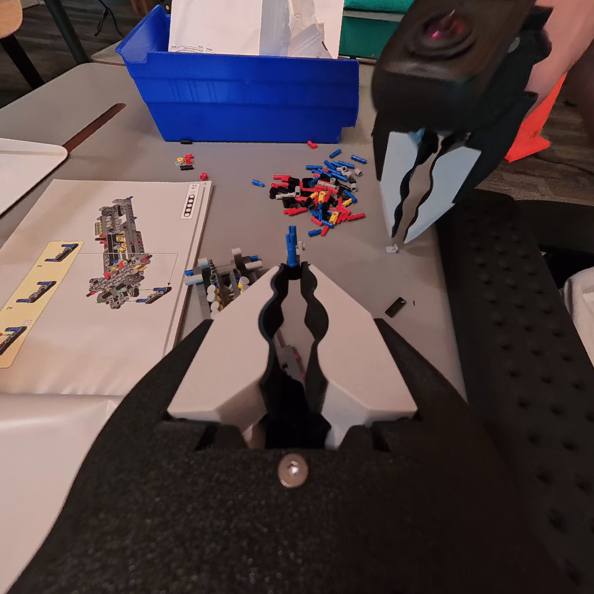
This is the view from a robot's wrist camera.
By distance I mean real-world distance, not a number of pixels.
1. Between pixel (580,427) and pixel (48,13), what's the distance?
529.2 centimetres
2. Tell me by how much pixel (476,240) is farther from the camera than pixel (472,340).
5.5 centimetres
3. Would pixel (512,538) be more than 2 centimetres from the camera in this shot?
yep
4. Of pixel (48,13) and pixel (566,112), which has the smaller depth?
pixel (566,112)
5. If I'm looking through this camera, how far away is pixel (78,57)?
50.4 centimetres
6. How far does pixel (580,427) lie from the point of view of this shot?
17.1 centimetres
